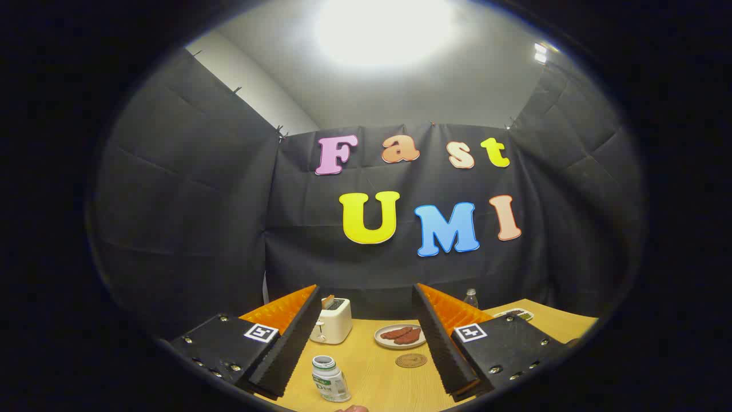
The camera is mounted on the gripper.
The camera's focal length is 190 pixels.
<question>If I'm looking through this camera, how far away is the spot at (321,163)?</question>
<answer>About 1089 mm from the camera.</answer>
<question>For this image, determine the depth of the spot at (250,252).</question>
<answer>Depth: 804 mm.</answer>
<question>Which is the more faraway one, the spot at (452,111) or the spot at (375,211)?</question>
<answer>The spot at (452,111) is the farther one.</answer>
